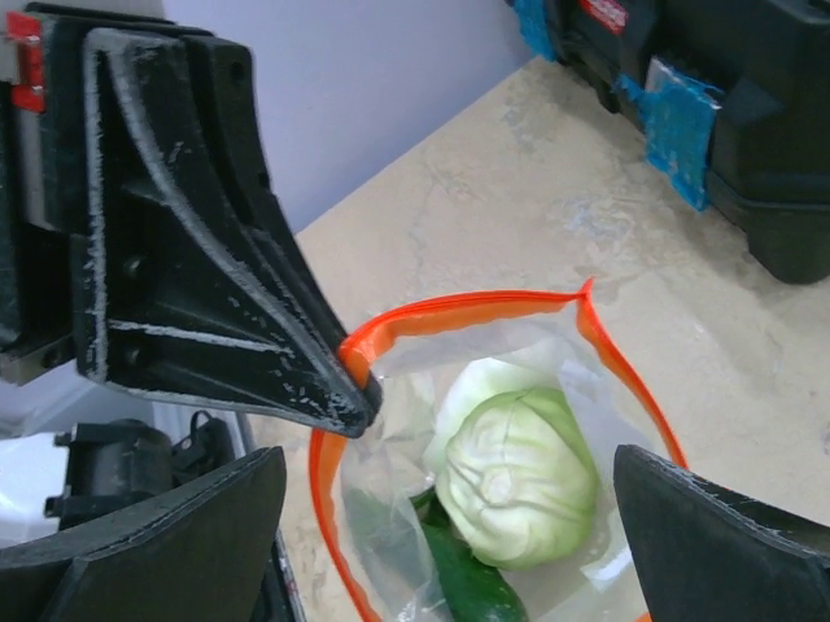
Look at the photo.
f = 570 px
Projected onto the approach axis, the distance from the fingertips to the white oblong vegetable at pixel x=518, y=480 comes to 6.8 cm.
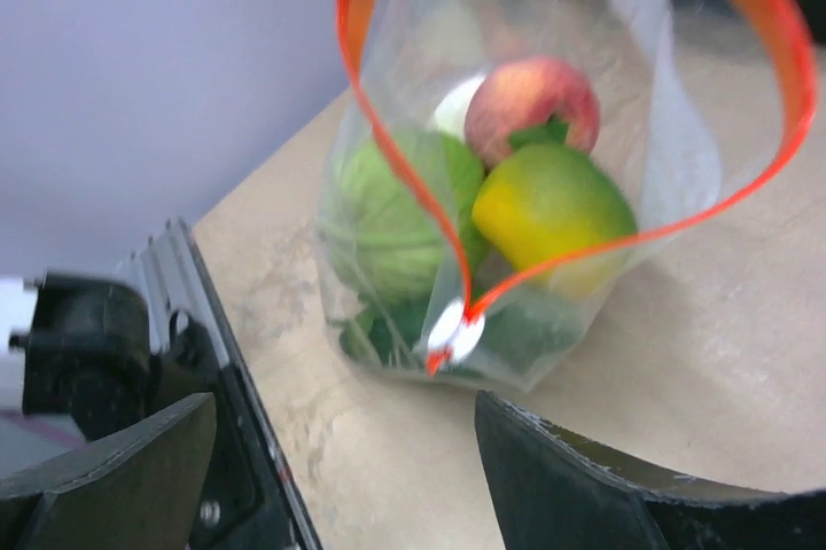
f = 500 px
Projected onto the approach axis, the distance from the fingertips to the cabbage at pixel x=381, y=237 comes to 11.9 cm.
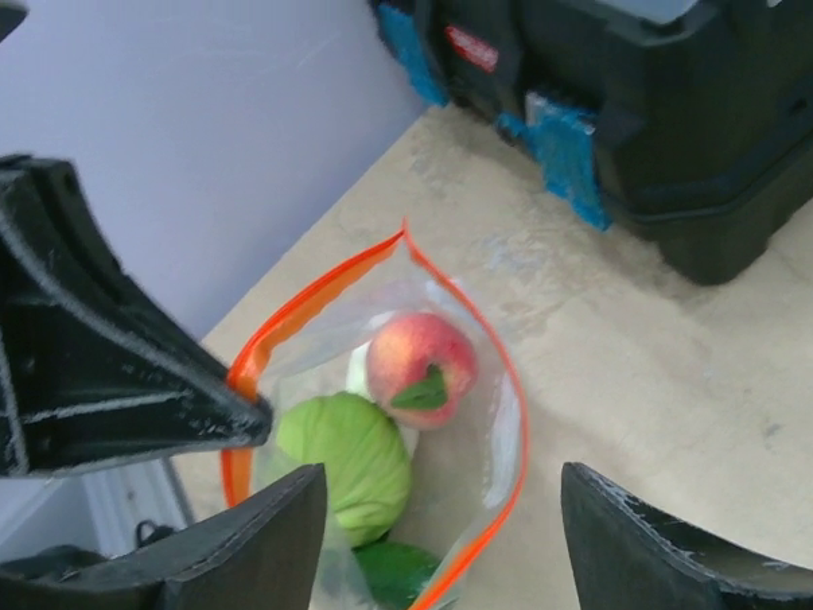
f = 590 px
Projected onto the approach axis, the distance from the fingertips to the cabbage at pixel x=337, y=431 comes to 13.2 cm.
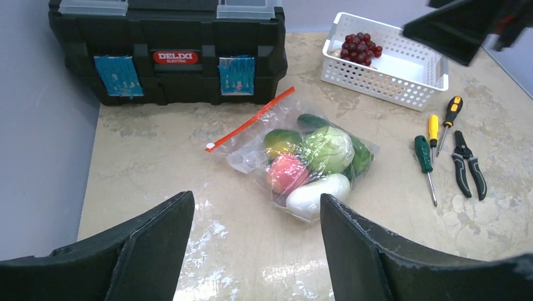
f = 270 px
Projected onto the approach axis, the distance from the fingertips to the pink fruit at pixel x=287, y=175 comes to 20.1 cm.
